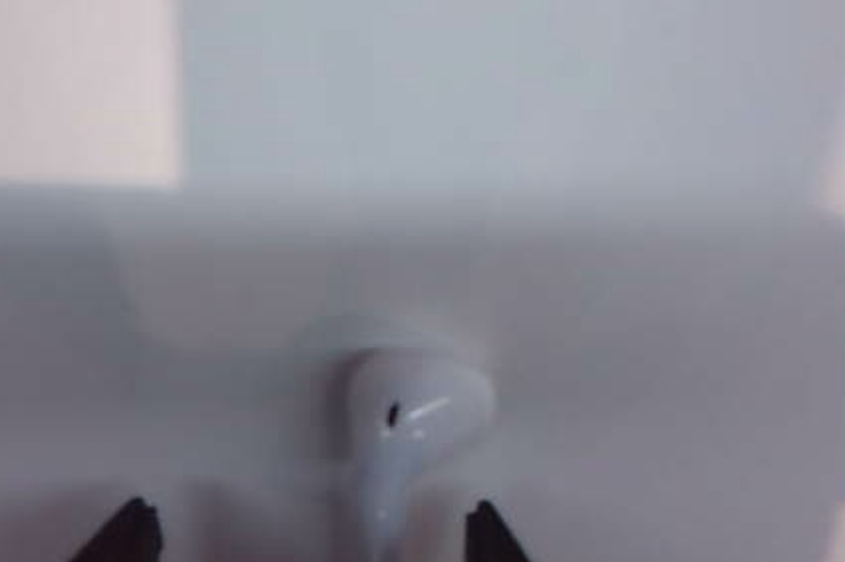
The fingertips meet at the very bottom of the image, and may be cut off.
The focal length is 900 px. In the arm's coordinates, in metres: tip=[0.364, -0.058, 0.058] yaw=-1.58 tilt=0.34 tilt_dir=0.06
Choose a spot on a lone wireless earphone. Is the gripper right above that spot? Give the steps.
Lone wireless earphone: at (392, 467)
Where the gripper would land: (334, 457)
Gap right in the image ≈ 0.008 m
Gap up in the image ≈ 0.001 m
Image right, in the arm's axes = (cos(yaw), sin(yaw)) = (cos(-1.58), sin(-1.58)) = (-0.009, -1.000)
Image up, in the arm's axes = (-sin(yaw), cos(yaw)) = (1.000, -0.009)
Move = gap right × image right + gap up × image up = 0.008 × (-0.009, -1.000) + 0.001 × (1.000, -0.009) = (0.001, -0.008) m
Goal = tip + move = (0.364, -0.058) + (0.001, -0.008) = (0.365, -0.066) m
Length of the move = √(0.001² + (-0.008)²) = 0.008 m
Lined up (within 0.02 m)? 0.008 < 0.02, so yes
